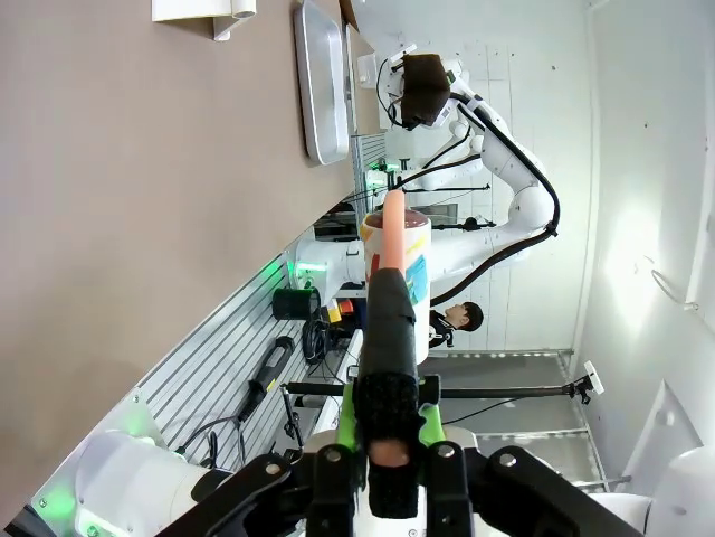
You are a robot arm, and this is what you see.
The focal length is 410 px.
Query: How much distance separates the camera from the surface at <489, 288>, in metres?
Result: 4.132 metres
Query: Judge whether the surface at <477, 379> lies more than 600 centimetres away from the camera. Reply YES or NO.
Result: NO
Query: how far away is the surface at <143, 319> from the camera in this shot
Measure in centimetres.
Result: 34.5 centimetres
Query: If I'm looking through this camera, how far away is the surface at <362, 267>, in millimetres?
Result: 1082 millimetres
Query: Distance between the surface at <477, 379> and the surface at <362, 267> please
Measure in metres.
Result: 3.393 metres
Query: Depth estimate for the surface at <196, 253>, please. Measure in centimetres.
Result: 43.5 centimetres
